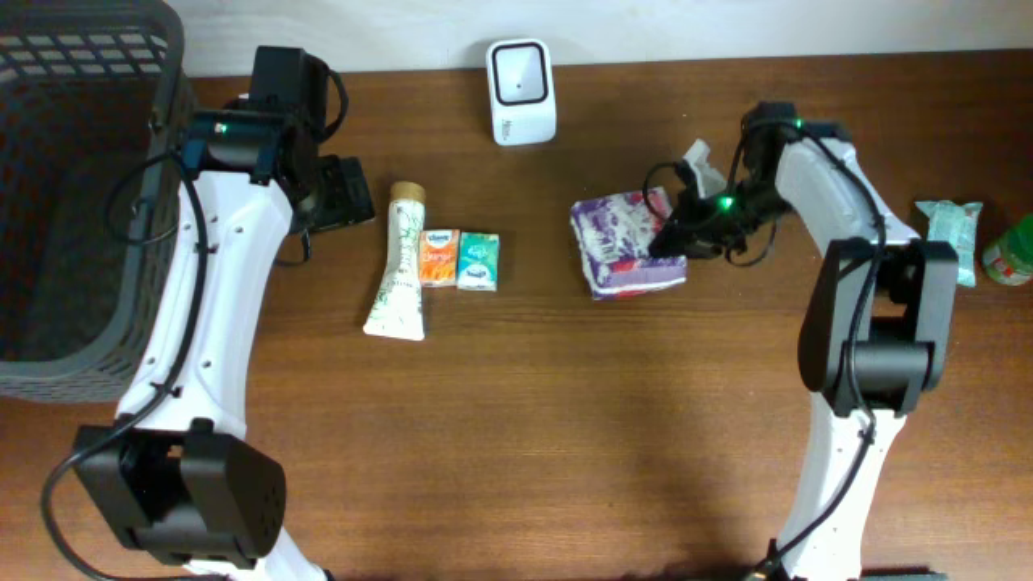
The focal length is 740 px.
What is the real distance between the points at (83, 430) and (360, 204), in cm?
35.5
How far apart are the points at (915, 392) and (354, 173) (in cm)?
53.5
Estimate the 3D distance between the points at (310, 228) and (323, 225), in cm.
1.2
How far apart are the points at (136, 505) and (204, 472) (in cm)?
6.3
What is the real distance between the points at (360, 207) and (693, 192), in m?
0.385
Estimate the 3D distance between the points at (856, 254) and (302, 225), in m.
0.470
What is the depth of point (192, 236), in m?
0.483
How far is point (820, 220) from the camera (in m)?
0.634
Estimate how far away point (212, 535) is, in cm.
46.7
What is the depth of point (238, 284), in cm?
47.3
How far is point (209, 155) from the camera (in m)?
0.505
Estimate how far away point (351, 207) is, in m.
0.702
